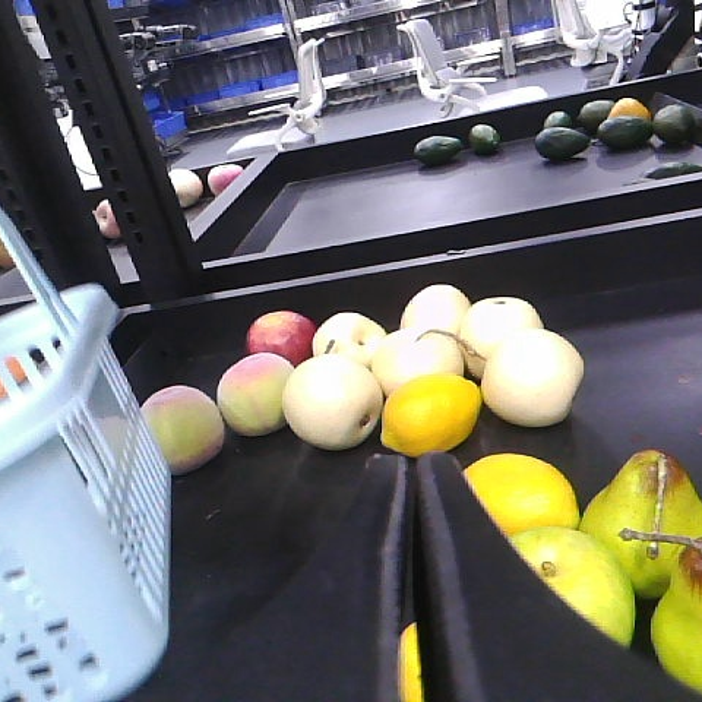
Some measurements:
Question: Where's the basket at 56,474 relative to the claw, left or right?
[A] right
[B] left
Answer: [B] left

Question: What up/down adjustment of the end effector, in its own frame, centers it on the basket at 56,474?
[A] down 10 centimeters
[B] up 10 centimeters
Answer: [A] down 10 centimeters

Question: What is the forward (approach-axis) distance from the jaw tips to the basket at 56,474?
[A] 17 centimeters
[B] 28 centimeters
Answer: [A] 17 centimeters

